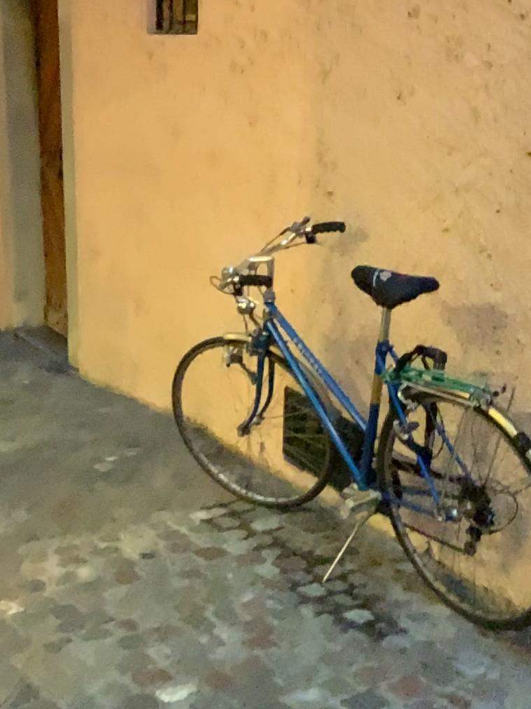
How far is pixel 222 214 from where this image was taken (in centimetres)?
442

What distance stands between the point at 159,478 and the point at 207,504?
35 centimetres

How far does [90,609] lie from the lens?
315 cm

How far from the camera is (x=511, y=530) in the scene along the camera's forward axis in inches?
120

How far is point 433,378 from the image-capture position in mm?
2929

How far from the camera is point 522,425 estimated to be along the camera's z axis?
3036 millimetres

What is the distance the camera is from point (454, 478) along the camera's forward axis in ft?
10.2

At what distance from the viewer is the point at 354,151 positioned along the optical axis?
359 cm

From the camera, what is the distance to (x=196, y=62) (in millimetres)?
4494

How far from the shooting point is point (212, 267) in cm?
453

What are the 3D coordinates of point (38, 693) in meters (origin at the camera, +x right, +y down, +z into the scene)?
(-0.55, 0.82, 2.65)

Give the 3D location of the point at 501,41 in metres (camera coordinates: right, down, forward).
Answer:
(0.60, -0.79, 2.96)

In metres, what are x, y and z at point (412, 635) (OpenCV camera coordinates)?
(0.39, 0.76, 3.00)
